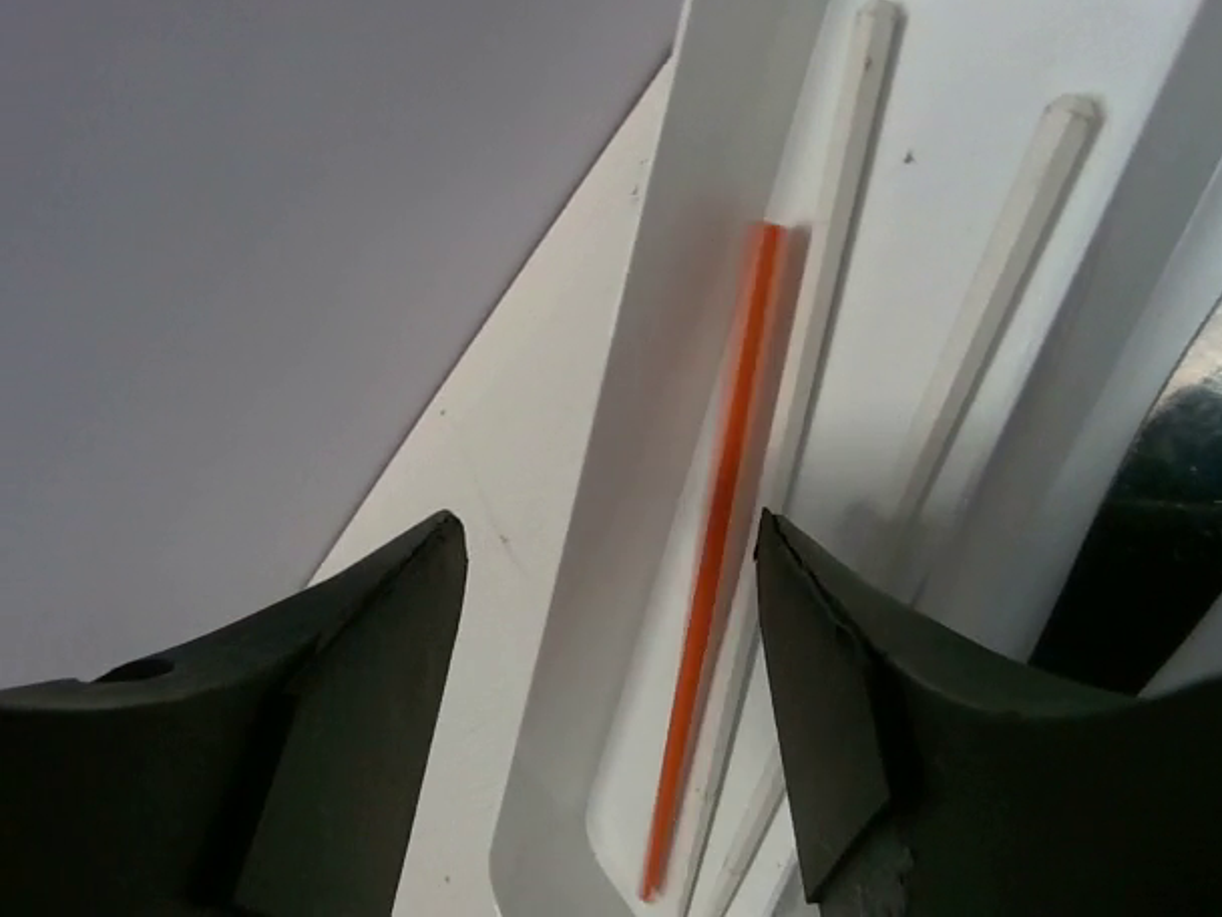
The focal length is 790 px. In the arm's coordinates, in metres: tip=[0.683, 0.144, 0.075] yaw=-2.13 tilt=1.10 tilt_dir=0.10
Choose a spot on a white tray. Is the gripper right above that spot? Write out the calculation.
White tray: pixel (1007, 33)
Where the gripper would land: (773, 507)
Offset right in the image ≈ 0.049 m
Offset up in the image ≈ 0.089 m
Image right, in the arm's axes = (cos(yaw), sin(yaw)) = (cos(-2.13), sin(-2.13)) = (-0.531, -0.848)
Image up, in the arm's axes = (-sin(yaw), cos(yaw)) = (0.848, -0.531)
Move = offset right × image right + offset up × image up = 0.049 × (-0.531, -0.848) + 0.089 × (0.848, -0.531) = (0.049, -0.089) m
Goal = tip + move = (0.683, 0.144) + (0.049, -0.089) = (0.732, 0.055) m
Distance to move = √(0.049² + (-0.089)²) = 0.102 m
Lined up (within 0.02 m)? 0.102 ≥ 0.02, so no
